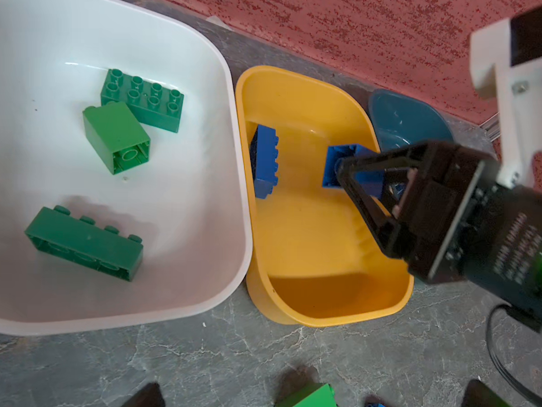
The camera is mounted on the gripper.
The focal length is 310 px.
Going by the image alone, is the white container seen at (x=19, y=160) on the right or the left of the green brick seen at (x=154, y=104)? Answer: left
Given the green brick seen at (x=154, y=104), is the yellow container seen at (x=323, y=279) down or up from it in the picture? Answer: down
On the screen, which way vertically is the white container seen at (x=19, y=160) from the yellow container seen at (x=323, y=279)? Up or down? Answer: up
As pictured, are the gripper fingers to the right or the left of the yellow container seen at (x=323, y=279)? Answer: left
